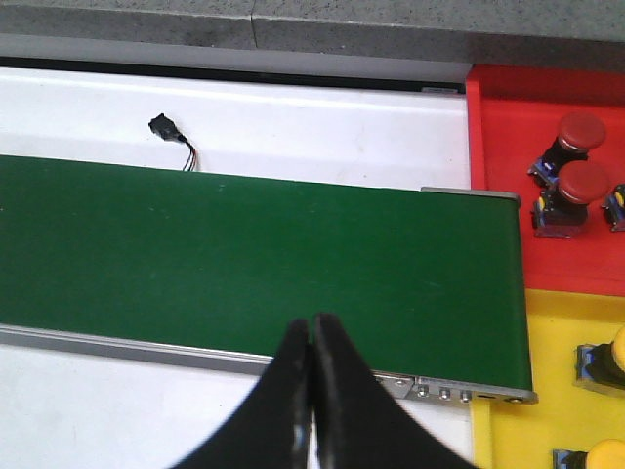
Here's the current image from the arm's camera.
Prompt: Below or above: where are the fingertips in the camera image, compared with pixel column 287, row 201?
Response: below

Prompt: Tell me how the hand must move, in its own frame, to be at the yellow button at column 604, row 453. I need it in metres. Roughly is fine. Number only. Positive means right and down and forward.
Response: 0.17, 0.16, 0.12

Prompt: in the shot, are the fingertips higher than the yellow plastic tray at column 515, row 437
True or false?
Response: true

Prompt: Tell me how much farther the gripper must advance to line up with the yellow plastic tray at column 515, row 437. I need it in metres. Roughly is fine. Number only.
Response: 0.18

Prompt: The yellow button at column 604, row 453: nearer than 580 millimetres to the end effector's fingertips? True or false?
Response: true

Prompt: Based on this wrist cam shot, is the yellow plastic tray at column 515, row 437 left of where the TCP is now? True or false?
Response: false

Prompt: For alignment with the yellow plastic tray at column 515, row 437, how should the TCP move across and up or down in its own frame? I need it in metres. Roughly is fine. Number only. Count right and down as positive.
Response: 0.15, 0.20

